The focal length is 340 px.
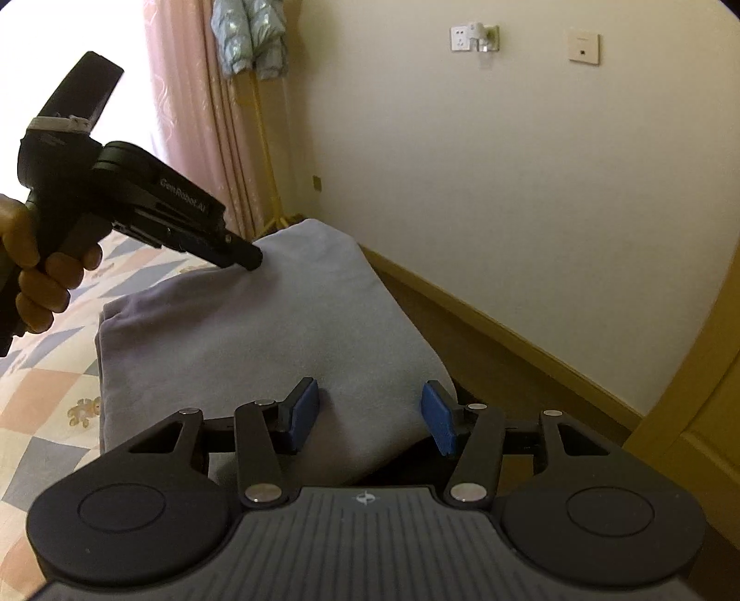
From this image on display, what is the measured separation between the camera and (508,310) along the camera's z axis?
1.137 m

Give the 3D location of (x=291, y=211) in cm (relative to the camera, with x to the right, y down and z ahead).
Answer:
(-47.5, -62.8, 203.4)

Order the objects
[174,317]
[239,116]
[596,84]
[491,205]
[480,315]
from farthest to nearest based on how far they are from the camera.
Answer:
[239,116]
[480,315]
[491,205]
[596,84]
[174,317]

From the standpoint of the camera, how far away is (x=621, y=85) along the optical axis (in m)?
0.512

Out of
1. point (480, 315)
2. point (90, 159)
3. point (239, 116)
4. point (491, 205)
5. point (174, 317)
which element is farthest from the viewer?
point (239, 116)

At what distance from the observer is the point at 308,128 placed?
1.590 meters

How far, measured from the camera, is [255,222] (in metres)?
1.809

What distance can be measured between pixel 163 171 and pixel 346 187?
154.4cm

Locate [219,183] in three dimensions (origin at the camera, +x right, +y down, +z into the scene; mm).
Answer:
(-781, -681, 1603)

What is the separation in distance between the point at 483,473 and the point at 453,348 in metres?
1.230

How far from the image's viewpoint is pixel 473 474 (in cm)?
6.3

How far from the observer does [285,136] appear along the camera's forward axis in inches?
67.50

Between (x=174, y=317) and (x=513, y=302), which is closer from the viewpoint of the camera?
(x=174, y=317)

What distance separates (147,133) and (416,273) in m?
1.507

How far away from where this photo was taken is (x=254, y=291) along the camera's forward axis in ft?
0.641

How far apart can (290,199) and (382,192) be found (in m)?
0.779

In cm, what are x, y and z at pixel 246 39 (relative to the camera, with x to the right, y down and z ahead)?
(-51.5, -115.6, 105.1)

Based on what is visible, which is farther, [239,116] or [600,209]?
[239,116]

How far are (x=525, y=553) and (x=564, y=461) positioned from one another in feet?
0.094

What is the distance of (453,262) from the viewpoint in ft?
4.125

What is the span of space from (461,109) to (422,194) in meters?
0.375

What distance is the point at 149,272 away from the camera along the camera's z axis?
665 millimetres

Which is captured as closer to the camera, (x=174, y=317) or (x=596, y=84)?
(x=174, y=317)
